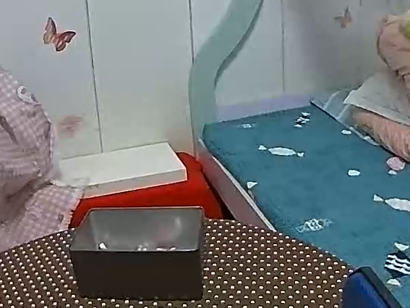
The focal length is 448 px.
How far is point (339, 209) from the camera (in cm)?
114.4
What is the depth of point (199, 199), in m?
1.576
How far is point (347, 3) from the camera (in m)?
1.806
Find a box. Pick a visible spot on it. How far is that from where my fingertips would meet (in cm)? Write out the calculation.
Where the fingertips would meet: pixel (167, 269), depth: about 12.9 cm
Box: pixel (138, 263), depth: about 46.1 cm
Forward = object depth - fingertip depth = 46.1 - 12.9 = 33.2 cm
Right of the fingertips: about -2.8 cm
Down from the fingertips: about 8.7 cm
Straight-line distance = sqrt(forward^2 + right^2 + down^2) = sqrt(33.2^2 + (-2.8)^2 + 8.7^2) = 34.4 cm
